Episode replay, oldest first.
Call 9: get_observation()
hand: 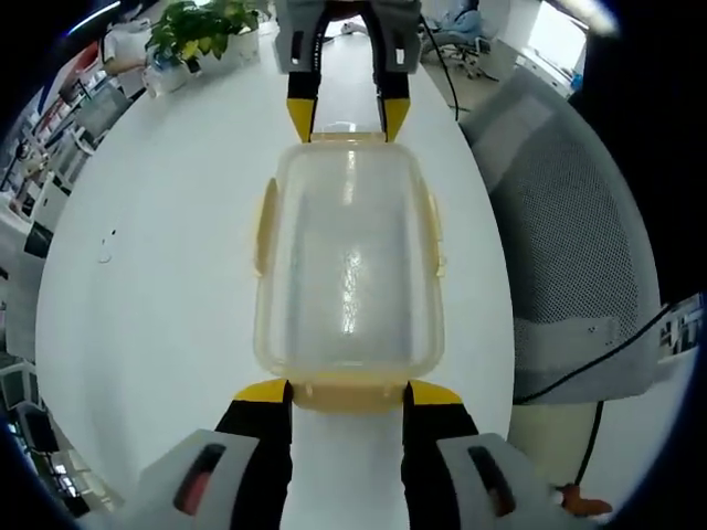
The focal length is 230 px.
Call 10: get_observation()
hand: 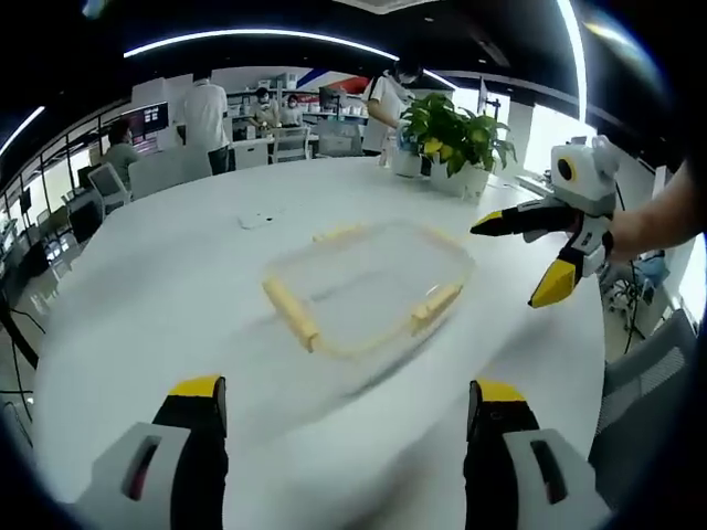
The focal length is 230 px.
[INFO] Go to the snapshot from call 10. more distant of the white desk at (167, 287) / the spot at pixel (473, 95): spot at pixel (473, 95)
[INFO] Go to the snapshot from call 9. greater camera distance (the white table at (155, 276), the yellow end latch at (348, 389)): white table
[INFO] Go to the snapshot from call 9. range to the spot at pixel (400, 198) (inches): 8.0
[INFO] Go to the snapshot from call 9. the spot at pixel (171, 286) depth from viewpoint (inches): 8.6
